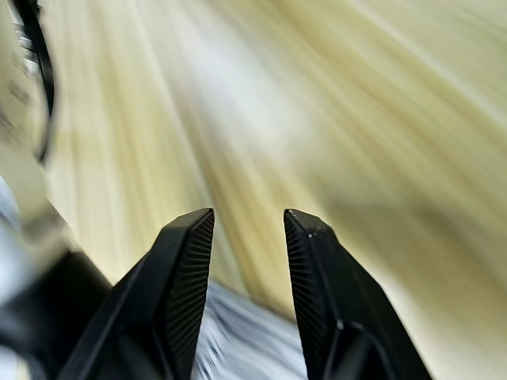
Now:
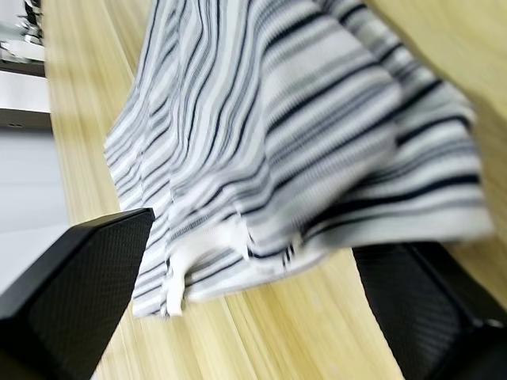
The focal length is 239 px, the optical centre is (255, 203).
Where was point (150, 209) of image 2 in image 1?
moved
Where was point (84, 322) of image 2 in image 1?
on the gripper
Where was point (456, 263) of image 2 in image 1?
on the gripper
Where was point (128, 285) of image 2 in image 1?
on the gripper
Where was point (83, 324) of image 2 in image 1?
on the gripper
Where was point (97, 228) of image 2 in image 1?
on the gripper
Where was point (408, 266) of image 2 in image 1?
on the gripper
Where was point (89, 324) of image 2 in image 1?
on the gripper
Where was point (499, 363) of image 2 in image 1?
on the gripper
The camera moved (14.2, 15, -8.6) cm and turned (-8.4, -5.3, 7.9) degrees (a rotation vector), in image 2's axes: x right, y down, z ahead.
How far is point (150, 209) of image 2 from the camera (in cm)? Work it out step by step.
In image 1: it moved, so can't triangulate
Estimated depth ~ 9.5 cm
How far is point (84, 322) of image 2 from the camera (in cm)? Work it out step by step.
In image 1: it moves with the camera, so can't triangulate
Estimated depth ~ 5.8 cm
